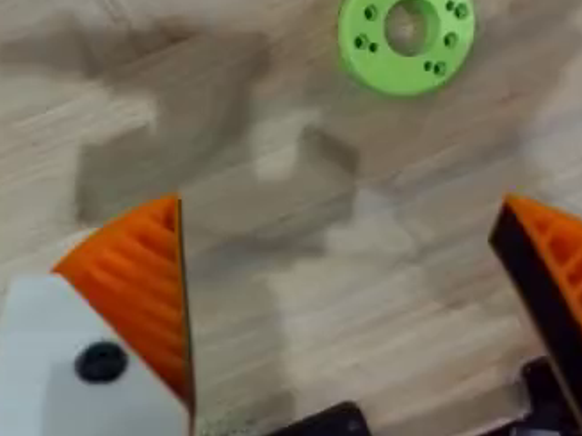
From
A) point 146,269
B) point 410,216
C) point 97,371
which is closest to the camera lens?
point 97,371

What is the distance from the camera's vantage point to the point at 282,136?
0.454 meters

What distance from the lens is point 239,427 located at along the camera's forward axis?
1.533ft

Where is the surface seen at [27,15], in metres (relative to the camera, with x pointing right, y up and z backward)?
(-0.171, 0.133, -0.403)

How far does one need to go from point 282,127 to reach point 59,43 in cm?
16.0

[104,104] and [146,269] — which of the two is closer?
[146,269]

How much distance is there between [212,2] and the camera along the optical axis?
434 millimetres

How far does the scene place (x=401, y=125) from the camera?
476 millimetres

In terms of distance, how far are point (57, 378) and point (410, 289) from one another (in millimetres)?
417

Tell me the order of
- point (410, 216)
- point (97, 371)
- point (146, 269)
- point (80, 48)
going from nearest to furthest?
point (97, 371) → point (146, 269) → point (80, 48) → point (410, 216)

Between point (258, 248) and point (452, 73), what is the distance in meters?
0.178

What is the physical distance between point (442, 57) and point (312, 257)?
0.159m

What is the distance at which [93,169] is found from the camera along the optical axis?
424 mm

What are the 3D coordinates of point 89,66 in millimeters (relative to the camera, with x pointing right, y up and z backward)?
(-133, 101, -416)

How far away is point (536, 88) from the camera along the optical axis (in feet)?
1.634

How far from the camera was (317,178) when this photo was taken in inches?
18.24

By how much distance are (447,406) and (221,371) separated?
0.171 metres

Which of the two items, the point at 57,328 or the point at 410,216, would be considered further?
the point at 410,216

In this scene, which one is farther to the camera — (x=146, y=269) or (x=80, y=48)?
(x=80, y=48)

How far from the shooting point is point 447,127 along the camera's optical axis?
48.4 cm

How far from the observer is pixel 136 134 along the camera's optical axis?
42.8 cm

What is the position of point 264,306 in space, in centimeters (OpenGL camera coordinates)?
(-2.0, -6.3, -46.4)

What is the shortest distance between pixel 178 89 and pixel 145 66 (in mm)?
27
